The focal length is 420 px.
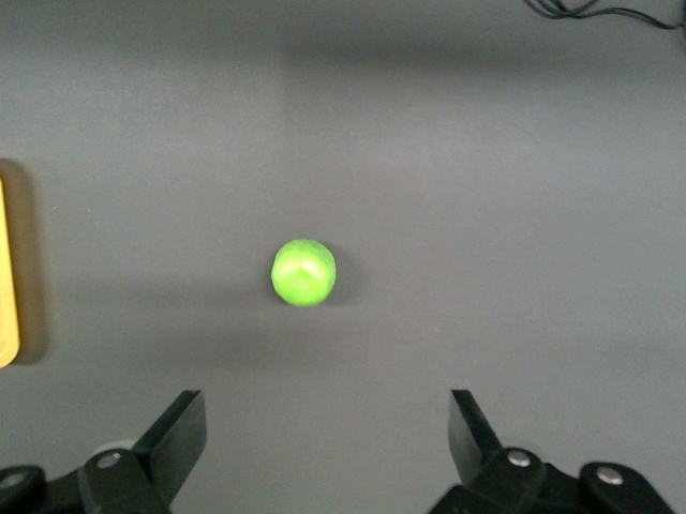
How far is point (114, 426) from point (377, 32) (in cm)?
60.3

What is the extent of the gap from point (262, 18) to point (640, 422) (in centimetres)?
70.0

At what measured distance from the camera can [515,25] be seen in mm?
471

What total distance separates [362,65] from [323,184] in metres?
0.144

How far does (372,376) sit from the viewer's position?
21.23 inches

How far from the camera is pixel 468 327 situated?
0.529 metres

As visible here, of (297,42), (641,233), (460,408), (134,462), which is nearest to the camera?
(134,462)

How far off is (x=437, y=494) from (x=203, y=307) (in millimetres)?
406

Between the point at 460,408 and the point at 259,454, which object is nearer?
the point at 460,408

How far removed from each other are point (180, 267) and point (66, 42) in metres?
0.289

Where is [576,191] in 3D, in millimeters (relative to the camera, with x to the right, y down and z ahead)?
(280, -82, 501)

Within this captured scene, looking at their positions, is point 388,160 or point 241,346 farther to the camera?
point 241,346

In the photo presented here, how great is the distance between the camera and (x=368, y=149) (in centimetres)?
49.4

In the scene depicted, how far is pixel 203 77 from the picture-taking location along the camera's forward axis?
0.481 meters

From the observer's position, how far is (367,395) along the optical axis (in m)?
0.544

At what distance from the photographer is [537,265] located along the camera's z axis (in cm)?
51.6

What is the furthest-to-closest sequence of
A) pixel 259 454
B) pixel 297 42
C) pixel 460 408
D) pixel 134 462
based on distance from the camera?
1. pixel 259 454
2. pixel 297 42
3. pixel 460 408
4. pixel 134 462

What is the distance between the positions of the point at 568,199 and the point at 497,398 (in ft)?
0.886

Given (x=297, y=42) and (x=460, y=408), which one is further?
(x=297, y=42)

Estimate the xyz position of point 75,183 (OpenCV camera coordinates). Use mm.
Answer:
(-329, -91, 500)

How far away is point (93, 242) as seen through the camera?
0.512 metres

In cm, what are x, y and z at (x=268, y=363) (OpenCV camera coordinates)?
(-10.0, 13.6, 53.7)

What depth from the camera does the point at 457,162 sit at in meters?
0.496
